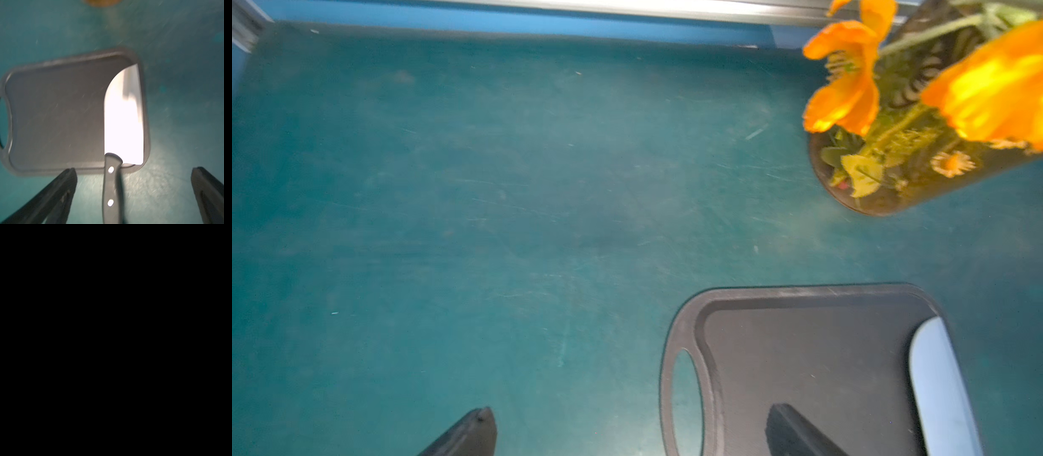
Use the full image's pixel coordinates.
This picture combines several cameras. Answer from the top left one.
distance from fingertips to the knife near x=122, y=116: 5 inches
